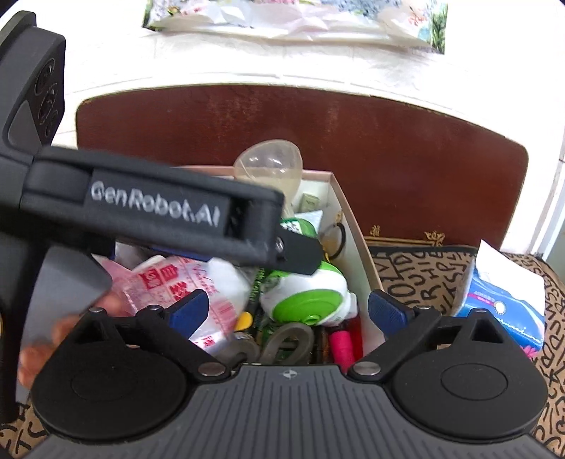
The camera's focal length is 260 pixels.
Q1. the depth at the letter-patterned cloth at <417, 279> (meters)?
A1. 0.35 m

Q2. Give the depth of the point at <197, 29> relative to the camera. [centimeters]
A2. 28 cm

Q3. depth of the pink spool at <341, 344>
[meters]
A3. 0.18 m

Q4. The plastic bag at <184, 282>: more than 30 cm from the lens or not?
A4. no

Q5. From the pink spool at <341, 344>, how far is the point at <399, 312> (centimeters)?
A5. 10 cm

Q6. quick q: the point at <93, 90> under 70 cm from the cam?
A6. yes

